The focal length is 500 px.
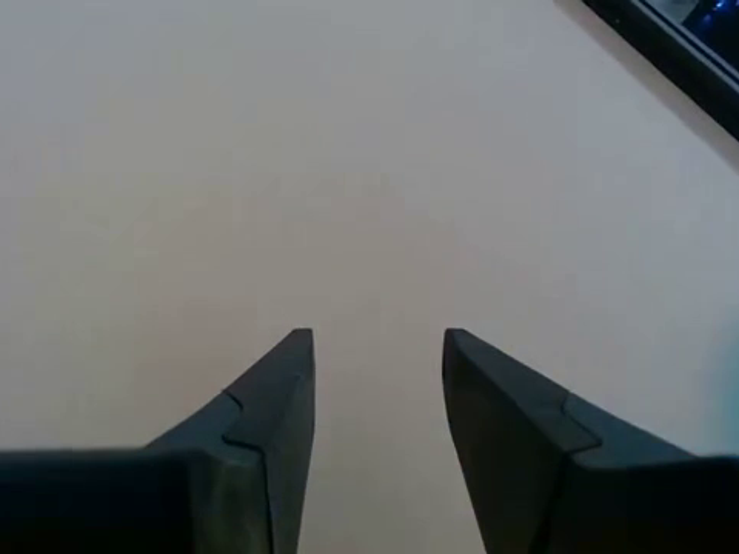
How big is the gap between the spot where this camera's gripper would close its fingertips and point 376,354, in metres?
0.048

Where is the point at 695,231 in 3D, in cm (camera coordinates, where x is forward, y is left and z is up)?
(23.5, -14.6, 2.0)

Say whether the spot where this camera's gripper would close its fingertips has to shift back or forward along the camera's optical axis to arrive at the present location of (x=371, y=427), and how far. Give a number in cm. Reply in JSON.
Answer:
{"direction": "forward", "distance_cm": 3.5}

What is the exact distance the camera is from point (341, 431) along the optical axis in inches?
5.55

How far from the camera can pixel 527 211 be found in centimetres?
21.1

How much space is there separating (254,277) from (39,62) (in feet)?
0.404

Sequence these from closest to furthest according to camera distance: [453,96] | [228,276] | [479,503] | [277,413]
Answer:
[277,413] < [479,503] < [228,276] < [453,96]

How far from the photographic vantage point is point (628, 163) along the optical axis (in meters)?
0.249

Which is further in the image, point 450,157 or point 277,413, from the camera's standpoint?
point 450,157

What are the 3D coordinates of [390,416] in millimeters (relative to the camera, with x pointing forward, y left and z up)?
(148, -6, -41)

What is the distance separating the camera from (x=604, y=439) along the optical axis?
0.064m

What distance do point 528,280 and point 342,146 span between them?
0.089m

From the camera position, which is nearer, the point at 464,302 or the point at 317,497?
the point at 317,497

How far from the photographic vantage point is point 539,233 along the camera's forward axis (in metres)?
0.206

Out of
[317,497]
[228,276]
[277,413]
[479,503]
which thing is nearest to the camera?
[277,413]

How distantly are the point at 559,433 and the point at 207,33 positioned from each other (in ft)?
0.719

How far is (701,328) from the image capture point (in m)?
0.203

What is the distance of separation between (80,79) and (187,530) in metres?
0.199

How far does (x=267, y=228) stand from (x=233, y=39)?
0.344 feet

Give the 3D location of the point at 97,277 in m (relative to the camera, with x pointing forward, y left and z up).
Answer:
(0.144, 0.082, 0.000)

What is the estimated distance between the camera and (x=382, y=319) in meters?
0.165

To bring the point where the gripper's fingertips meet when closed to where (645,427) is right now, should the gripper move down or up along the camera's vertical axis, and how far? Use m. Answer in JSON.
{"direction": "down", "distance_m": 0.031}

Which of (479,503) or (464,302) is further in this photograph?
(464,302)

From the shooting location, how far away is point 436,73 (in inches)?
9.69

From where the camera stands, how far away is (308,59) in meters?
0.225

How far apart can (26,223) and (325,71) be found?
13.8 centimetres

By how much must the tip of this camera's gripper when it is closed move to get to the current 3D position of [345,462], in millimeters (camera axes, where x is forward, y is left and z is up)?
(27, 9, -32)
